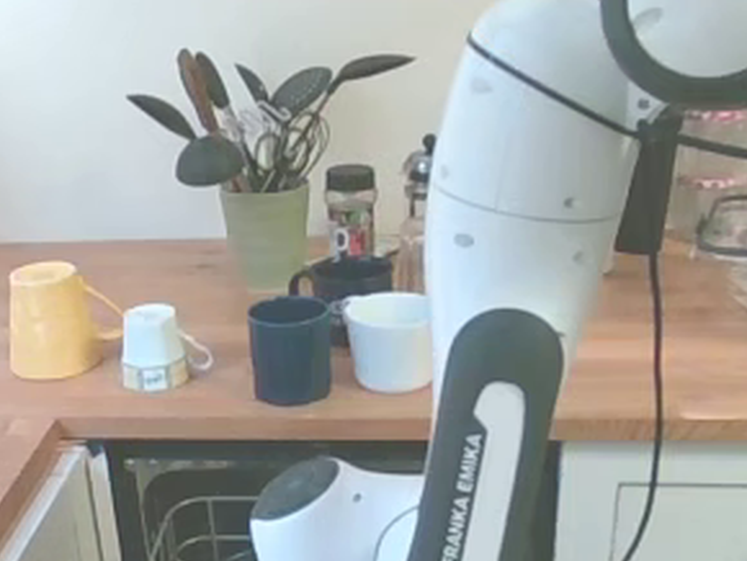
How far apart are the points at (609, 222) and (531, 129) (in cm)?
7.9
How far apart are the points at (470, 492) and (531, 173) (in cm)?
17.8
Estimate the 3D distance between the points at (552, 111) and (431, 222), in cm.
9.9
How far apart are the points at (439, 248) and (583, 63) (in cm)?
12.6
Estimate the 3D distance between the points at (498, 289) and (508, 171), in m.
0.064
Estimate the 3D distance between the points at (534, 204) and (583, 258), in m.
0.047
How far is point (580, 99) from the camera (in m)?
0.527
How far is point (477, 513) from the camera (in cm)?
57.4
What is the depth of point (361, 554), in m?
0.695
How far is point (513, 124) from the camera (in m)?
0.539
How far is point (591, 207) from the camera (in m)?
0.550
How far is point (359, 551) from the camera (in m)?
0.693
